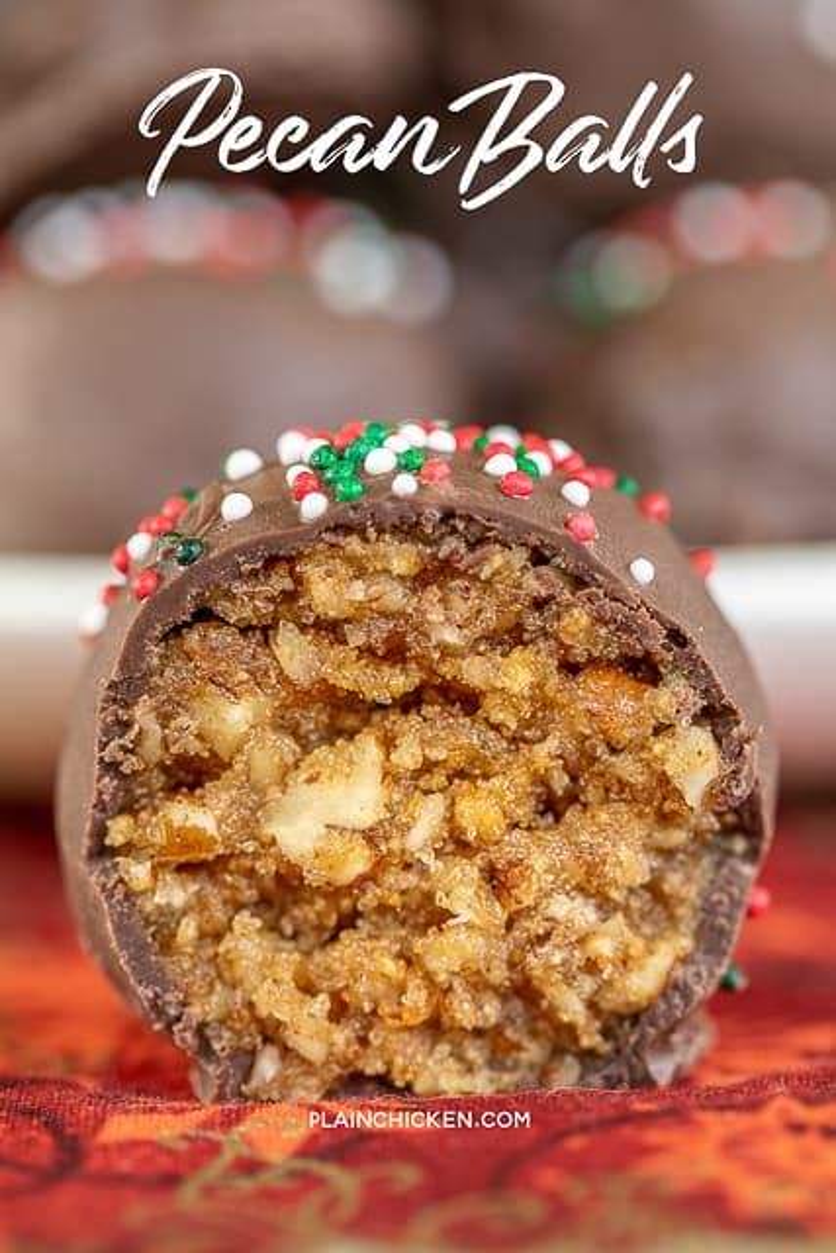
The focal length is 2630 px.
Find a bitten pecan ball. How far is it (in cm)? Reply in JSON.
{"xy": [412, 774], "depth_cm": 11.8}
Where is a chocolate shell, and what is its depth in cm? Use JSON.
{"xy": [463, 513], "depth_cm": 11.3}
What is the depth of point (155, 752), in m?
0.12
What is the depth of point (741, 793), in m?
0.12
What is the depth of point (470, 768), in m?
0.12
